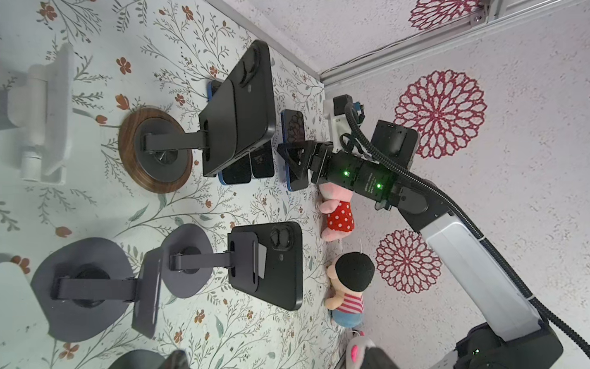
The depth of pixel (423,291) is 77.6 cm.
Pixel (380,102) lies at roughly 82.6 cm from the camera.
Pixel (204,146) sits 29.8 cm from the camera.
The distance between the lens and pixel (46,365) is 20.7 cm.
